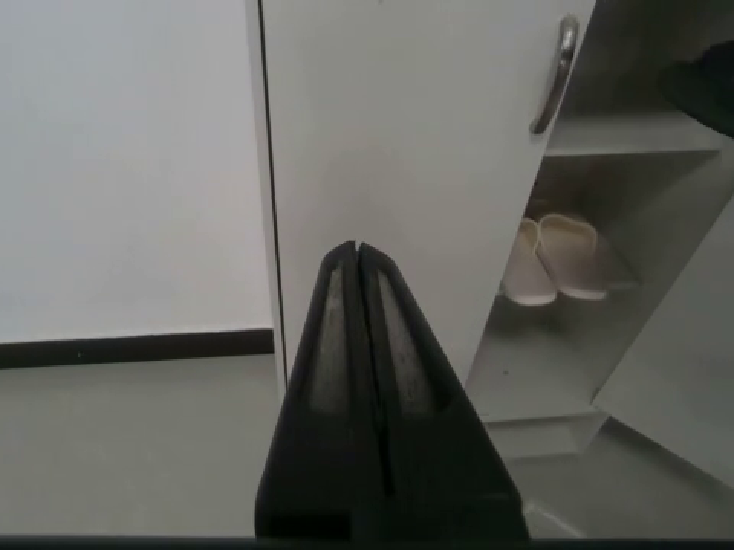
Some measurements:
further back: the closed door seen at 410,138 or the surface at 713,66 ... closed door seen at 410,138
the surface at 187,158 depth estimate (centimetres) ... 72
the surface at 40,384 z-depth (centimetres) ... 92
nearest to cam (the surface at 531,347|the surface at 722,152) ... surface at 722,152
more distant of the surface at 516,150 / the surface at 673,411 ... surface at 673,411
